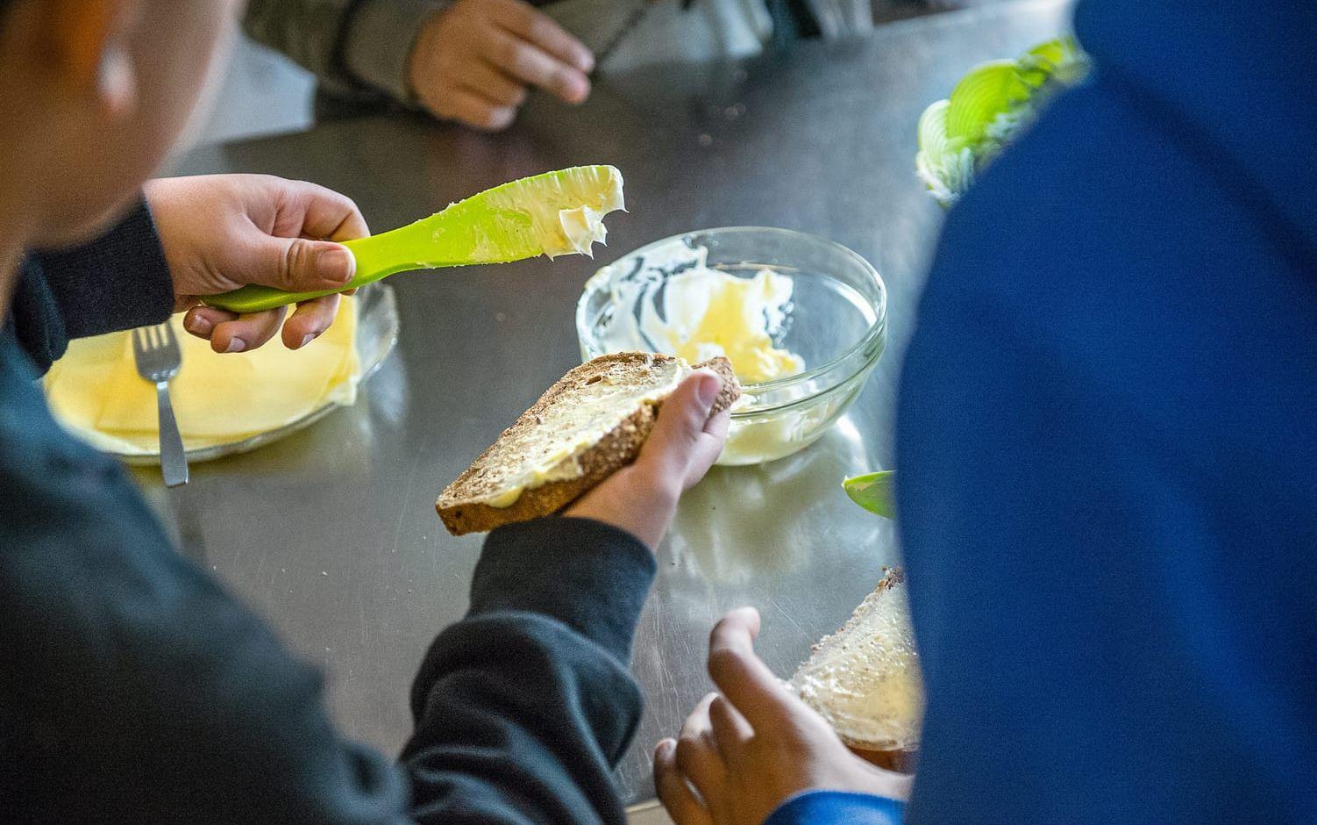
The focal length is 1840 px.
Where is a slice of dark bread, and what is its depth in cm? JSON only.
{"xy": [572, 439], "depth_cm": 73.8}
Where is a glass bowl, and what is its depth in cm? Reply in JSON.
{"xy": [802, 330], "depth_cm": 91.3}
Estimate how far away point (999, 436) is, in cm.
51.4
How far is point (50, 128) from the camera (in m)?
0.55
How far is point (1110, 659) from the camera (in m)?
0.52
